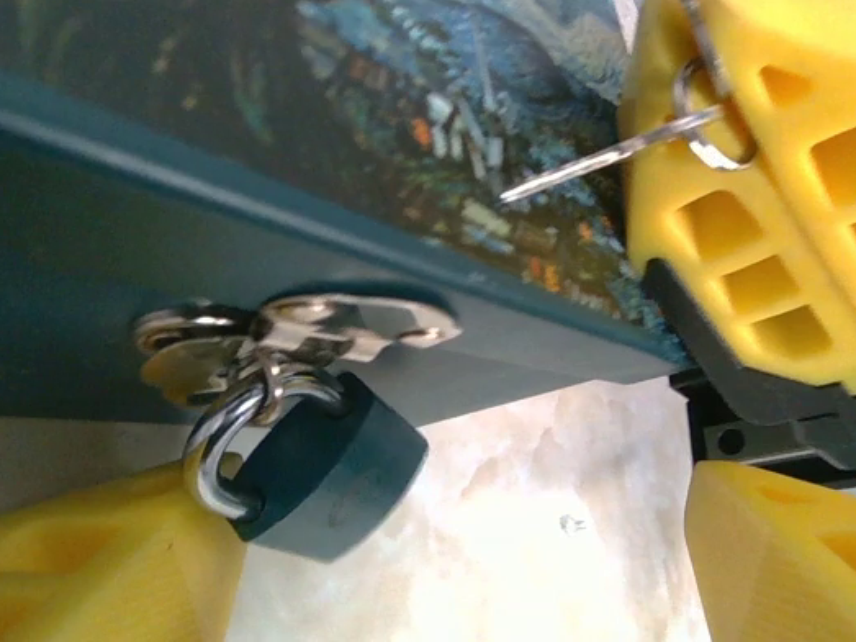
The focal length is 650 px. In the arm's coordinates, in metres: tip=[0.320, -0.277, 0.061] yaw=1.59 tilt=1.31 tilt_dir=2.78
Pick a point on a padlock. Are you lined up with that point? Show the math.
Padlock: pixel (331, 465)
Going straight down, the gripper lands at: (259, 535)
Error right in the image ≈ -0.024 m (as if seen from straight overhead; perspective puts the point's pixel right of the landing spot)
Error up in the image ≈ -0.004 m
Image right, in the arm's axes = (cos(yaw), sin(yaw)) = (cos(1.59), sin(1.59)) = (-0.019, 1.000)
Image up, in the arm's axes = (-sin(yaw), cos(yaw)) = (-1.000, -0.019)
Move = error right × image right + error up × image up = -0.024 × (-0.019, 1.000) + (-0.004) × (-1.000, -0.019) = (0.004, -0.024) m
Target = tip + move = (0.320, -0.277) + (0.004, -0.024) = (0.324, -0.301) m
Length of the move = √(0.004² + (-0.024)²) = 0.024 m
Lined up (within 0.02 m)? 0.024 ≥ 0.02, so no
